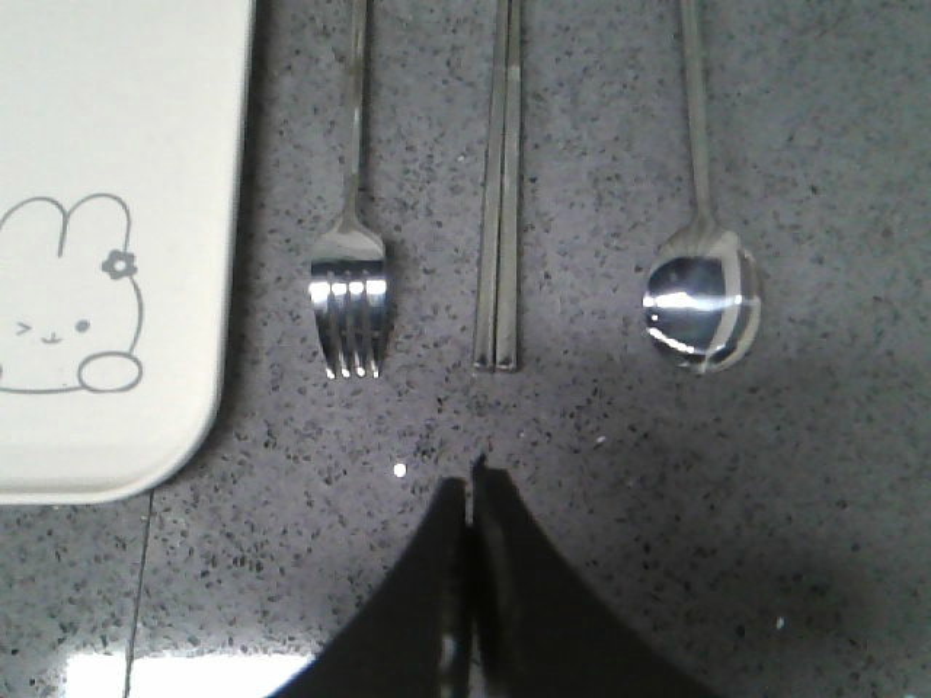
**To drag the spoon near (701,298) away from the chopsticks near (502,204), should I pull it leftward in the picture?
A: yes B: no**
B: no

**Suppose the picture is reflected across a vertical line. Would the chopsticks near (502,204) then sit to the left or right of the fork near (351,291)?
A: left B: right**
A: left

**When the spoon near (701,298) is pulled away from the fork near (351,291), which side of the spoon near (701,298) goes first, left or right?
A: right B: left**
A: right

